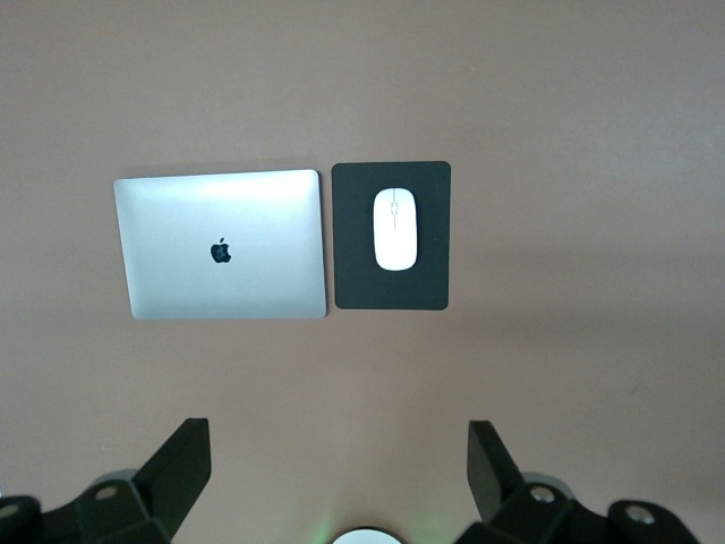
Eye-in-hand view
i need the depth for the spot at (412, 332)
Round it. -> 64 centimeters
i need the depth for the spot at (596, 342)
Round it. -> 62 centimeters
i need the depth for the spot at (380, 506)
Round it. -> 71 centimeters
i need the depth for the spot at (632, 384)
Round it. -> 63 centimeters
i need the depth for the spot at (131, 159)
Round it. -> 63 centimeters
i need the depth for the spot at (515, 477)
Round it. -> 12 centimeters
